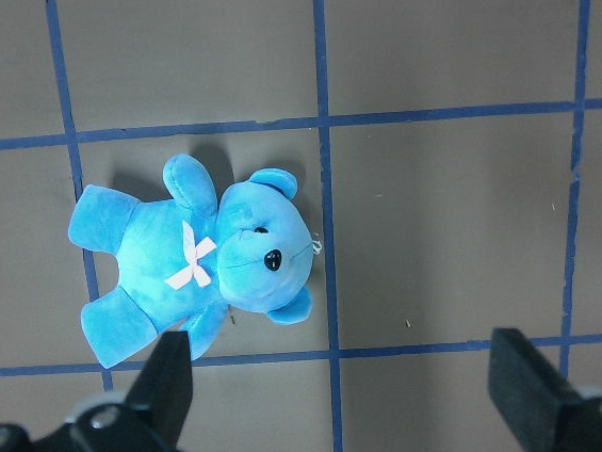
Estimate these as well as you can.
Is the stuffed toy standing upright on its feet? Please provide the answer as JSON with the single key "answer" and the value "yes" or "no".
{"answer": "no"}
In this picture, how far from the camera is the teddy bear located at <198, 255>, in centimetres? No need to be exact.
42cm
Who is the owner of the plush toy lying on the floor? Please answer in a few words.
Cannot be determined from the photo.
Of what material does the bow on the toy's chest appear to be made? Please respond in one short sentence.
The bow appears to be made of fabric ribbon.
